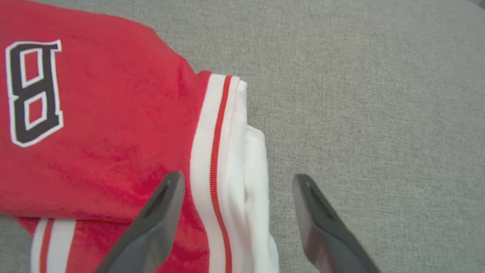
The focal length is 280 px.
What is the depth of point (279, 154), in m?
0.182
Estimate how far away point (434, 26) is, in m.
0.262
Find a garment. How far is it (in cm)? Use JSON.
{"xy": [64, 134], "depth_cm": 14.2}
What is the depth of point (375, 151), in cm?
19.0
